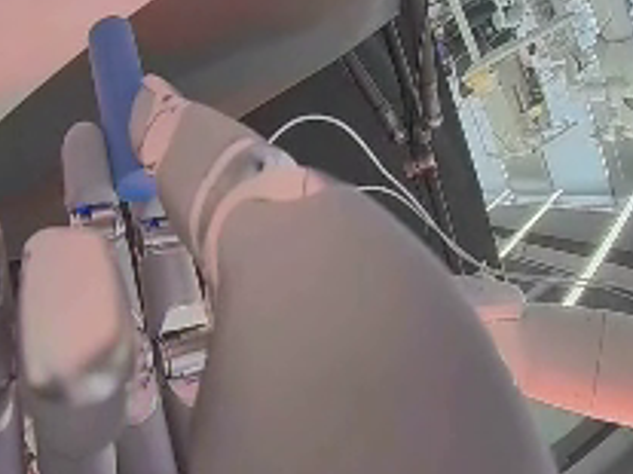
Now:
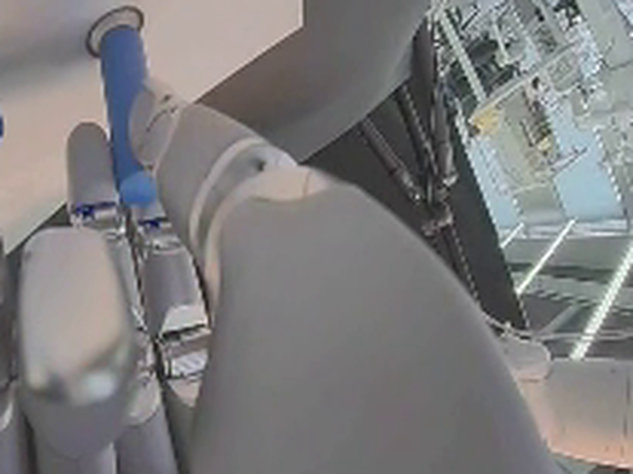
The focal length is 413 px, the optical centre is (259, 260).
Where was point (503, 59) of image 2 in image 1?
[500, 22]
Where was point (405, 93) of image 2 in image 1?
[392, 29]
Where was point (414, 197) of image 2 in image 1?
[397, 135]
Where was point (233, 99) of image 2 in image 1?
[208, 2]
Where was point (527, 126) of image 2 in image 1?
[520, 92]
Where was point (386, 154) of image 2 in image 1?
[371, 91]
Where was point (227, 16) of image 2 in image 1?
out of view
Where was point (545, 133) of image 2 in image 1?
[538, 100]
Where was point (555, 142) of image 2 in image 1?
[546, 110]
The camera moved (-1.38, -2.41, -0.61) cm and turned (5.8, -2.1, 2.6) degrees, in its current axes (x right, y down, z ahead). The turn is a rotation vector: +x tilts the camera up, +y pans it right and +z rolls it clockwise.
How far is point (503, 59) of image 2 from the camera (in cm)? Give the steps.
Match in image 1: (500, 22)
Lens distortion: too large to triangulate
Estimated depth: about 283.6 cm
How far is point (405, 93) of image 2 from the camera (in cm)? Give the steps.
Match in image 1: (392, 29)
Lens distortion: too large to triangulate
Estimated depth: about 67.7 cm
